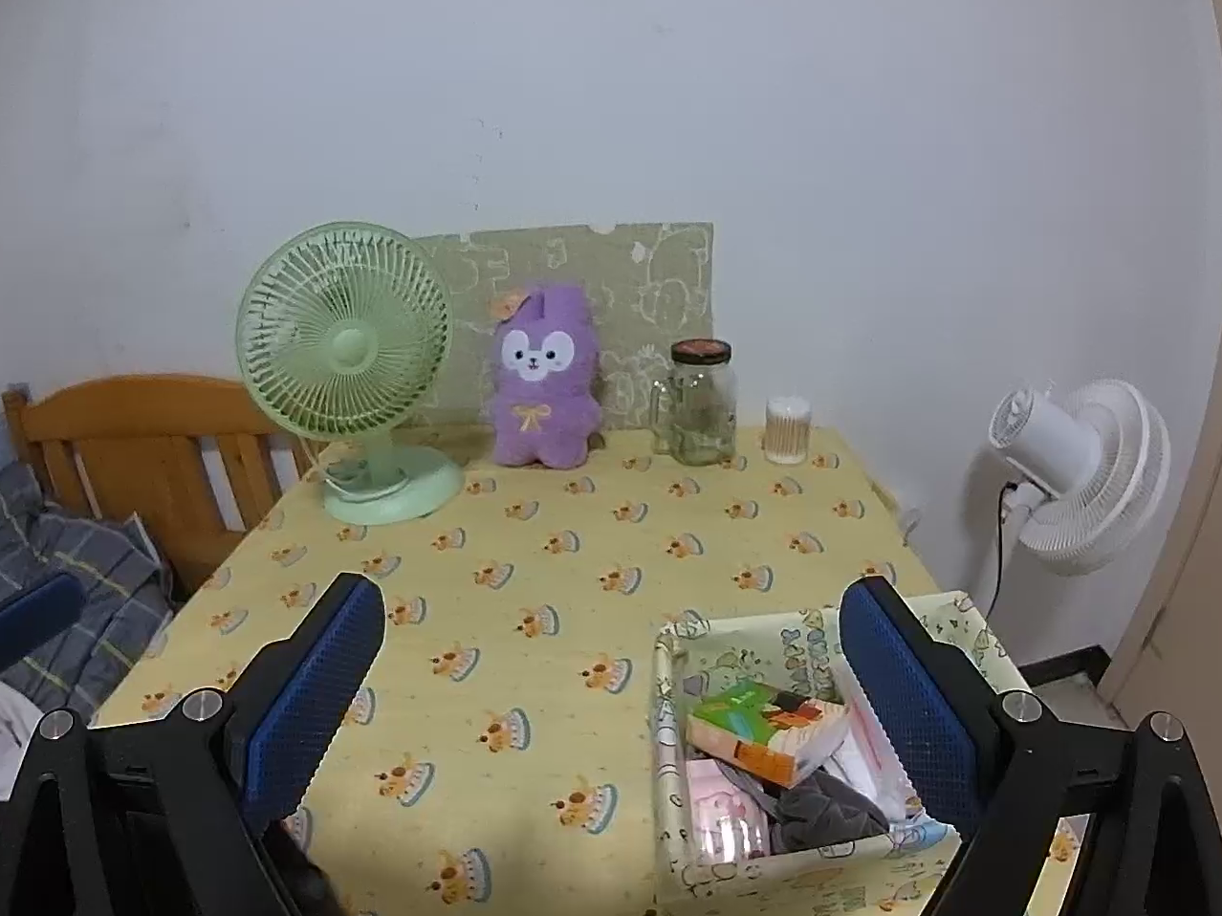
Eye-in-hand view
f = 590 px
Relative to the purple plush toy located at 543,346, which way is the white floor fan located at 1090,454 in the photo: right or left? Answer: right
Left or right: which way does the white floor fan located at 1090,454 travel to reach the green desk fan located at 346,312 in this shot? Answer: left
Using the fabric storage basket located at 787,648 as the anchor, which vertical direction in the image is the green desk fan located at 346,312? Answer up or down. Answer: up
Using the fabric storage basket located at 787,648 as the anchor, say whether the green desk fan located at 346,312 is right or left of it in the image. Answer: left
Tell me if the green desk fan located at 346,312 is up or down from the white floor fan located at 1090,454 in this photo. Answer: up
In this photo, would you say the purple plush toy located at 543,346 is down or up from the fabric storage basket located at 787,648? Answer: up
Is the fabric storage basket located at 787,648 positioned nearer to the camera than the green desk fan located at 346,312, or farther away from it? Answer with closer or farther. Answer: closer
